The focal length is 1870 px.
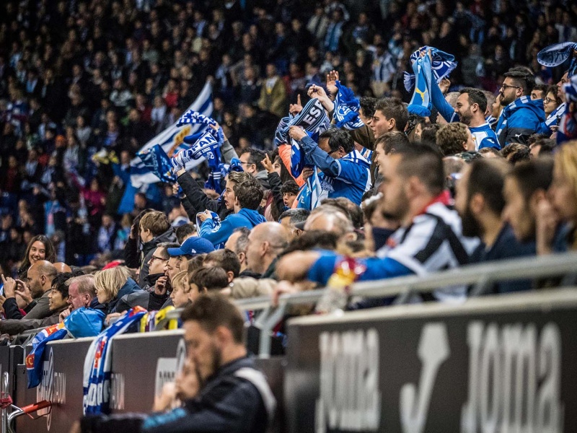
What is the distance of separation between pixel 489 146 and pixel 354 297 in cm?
767

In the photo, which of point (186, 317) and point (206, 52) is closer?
point (186, 317)

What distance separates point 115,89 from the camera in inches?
1542

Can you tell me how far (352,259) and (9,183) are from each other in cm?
3226

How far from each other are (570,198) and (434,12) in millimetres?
22885

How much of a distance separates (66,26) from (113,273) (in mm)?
30776

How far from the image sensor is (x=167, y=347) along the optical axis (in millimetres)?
10156

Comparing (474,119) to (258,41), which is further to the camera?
(258,41)

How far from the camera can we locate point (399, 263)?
297 inches

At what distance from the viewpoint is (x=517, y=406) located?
5.43 m

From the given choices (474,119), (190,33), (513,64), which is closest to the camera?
(474,119)

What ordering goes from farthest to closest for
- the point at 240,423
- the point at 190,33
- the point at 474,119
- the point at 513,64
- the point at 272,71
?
1. the point at 190,33
2. the point at 272,71
3. the point at 513,64
4. the point at 474,119
5. the point at 240,423

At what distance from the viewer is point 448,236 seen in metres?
7.71

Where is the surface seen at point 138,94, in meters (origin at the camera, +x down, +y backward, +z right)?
(-2.46, -37.62, -3.02)

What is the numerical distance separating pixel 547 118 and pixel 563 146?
974cm

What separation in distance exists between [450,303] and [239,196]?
10121 millimetres

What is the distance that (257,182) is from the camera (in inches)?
650

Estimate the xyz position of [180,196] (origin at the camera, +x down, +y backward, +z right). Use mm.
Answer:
(-231, -21719, -1255)

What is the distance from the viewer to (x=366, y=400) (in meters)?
6.97

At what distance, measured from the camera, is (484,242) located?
762 cm

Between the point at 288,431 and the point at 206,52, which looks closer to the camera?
the point at 288,431

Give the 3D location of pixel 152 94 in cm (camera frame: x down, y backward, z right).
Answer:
(-245, -3756, -274)

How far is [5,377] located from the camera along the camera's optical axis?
1725cm
